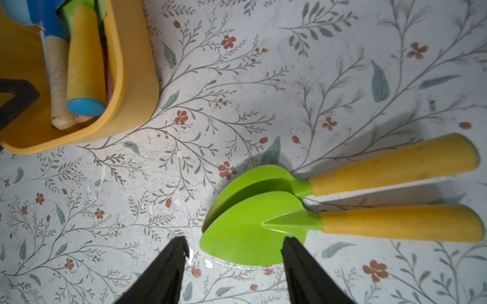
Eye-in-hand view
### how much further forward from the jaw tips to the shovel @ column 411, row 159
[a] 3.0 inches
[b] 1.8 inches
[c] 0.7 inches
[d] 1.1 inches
b

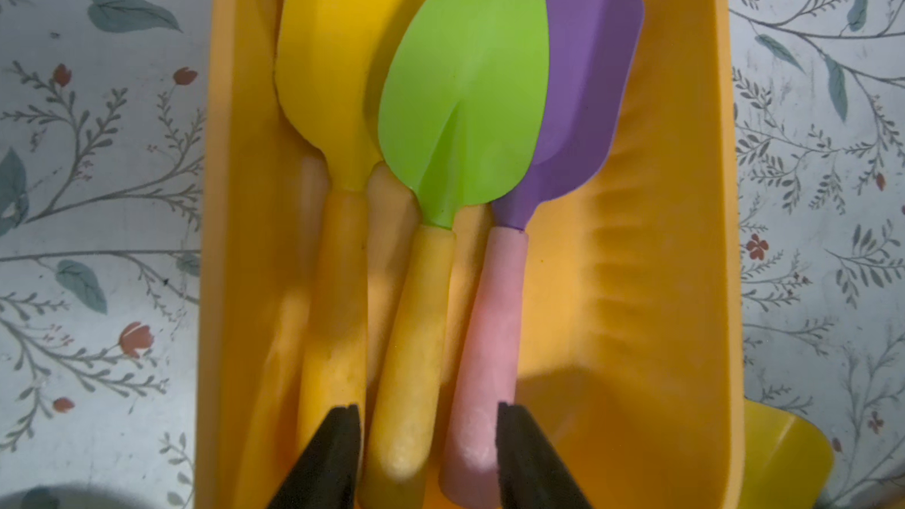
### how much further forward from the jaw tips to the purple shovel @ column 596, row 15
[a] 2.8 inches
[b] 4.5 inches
b

